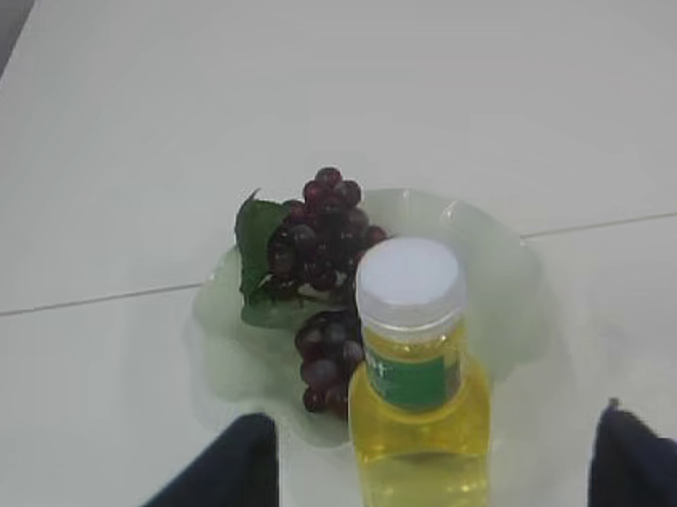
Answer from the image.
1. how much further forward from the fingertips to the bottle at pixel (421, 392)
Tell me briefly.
Approximately 166 mm.
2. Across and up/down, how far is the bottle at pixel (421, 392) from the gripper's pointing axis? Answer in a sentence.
It's 3 mm left and 85 mm down in the gripper's frame.
